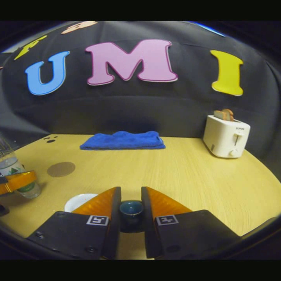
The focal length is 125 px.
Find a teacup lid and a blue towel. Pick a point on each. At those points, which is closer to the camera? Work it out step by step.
Teacup lid: at (130, 208), depth ≈ 10.2 cm
Blue towel: at (122, 140), depth ≈ 53.5 cm
Comparison: 10.2 < 53.5
Closer to the camera: teacup lid
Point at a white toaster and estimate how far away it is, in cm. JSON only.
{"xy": [226, 136], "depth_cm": 32.3}
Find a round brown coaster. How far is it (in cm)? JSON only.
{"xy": [61, 169], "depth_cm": 36.2}
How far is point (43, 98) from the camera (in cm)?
52.8
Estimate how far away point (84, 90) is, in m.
0.500
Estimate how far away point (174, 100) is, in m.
0.482
